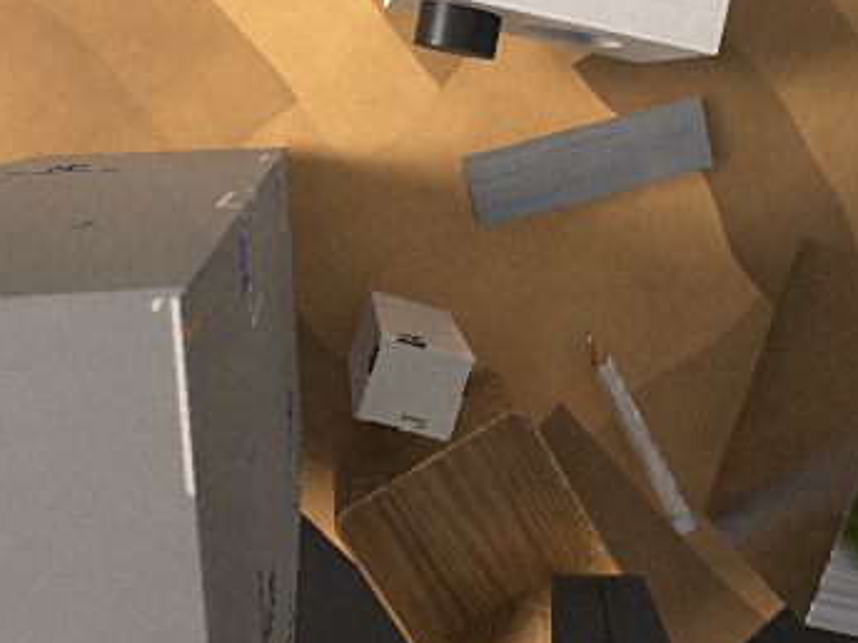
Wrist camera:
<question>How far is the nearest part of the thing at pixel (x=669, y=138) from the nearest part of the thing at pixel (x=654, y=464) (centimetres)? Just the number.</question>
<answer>5.0</answer>
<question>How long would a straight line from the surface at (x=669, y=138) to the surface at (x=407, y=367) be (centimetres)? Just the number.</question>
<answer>13.6</answer>
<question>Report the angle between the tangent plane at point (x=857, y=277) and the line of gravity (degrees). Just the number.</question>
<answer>0</answer>
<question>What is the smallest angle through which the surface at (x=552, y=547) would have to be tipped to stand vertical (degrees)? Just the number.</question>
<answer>90</answer>
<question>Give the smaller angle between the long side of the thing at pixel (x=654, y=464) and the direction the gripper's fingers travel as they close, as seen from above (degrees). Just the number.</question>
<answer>62</answer>
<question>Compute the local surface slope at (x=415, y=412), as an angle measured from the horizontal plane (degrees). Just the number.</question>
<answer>0</answer>
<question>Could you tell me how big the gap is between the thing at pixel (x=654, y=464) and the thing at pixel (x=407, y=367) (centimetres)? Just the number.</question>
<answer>5.3</answer>
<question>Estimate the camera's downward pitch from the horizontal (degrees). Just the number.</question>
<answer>74</answer>
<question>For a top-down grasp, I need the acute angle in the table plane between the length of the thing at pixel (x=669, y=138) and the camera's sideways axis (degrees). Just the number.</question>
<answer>14</answer>
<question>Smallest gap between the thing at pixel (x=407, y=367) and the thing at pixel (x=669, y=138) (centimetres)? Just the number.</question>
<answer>3.3</answer>
